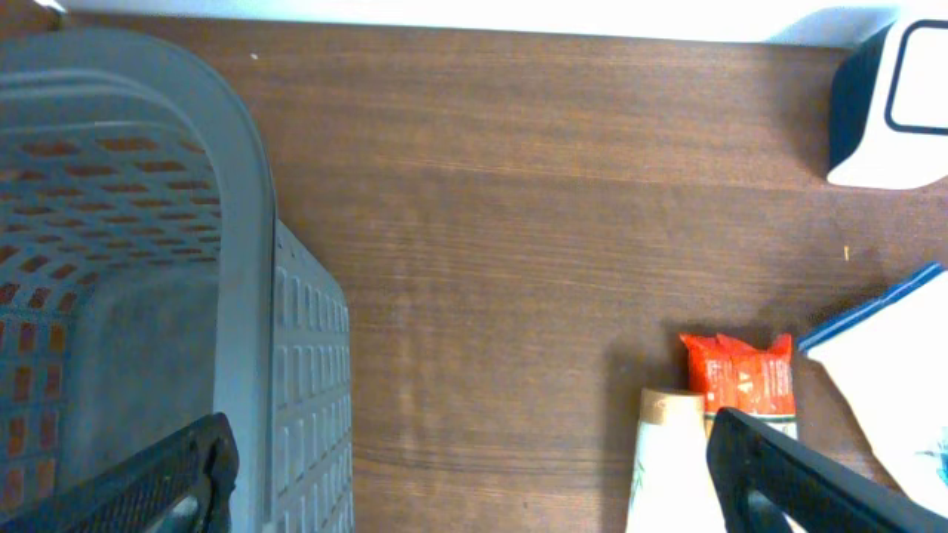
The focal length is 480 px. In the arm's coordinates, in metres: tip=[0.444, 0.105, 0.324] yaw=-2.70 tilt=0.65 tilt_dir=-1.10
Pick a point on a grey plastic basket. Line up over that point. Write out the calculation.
Grey plastic basket: pixel (175, 313)
Going straight down, the gripper lands at: (483, 379)
Error right in the picture ≈ -0.279 m
Error up in the picture ≈ 0.054 m
Picture right, in the arm's axes = (cos(yaw), sin(yaw)) = (cos(-2.70), sin(-2.70)) = (-0.904, -0.427)
Picture up, in the arm's axes = (-sin(yaw), cos(yaw)) = (0.427, -0.904)
Move = error right × picture right + error up × picture up = -0.279 × (-0.904, -0.427) + 0.054 × (0.427, -0.904) = (0.275, 0.070) m
Target = tip + move = (0.444, 0.105) + (0.275, 0.070) = (0.719, 0.175) m
Length of the move = √(0.275² + 0.070²) = 0.284 m
Lined up to begin with (within 0.02 m)? 0.284 ≥ 0.02, so no
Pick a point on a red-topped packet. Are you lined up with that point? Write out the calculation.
Red-topped packet: pixel (738, 375)
Going straight down, the gripper lands at: (483, 379)
Error right in the picture ≈ 0.203 m
Error up in the picture ≈ 0.006 m
Picture right, in the arm's axes = (cos(yaw), sin(yaw)) = (cos(-2.70), sin(-2.70)) = (-0.904, -0.427)
Picture up, in the arm's axes = (-sin(yaw), cos(yaw)) = (0.427, -0.904)
Move = error right × picture right + error up × picture up = 0.203 × (-0.904, -0.427) + 0.006 × (0.427, -0.904) = (-0.181, -0.092) m
Target = tip + move = (0.444, 0.105) + (-0.181, -0.092) = (0.263, 0.013) m
Length of the move = √((-0.181)² + (-0.092)²) = 0.203 m
Lined up (within 0.02 m)? 0.203 ≥ 0.02, so no
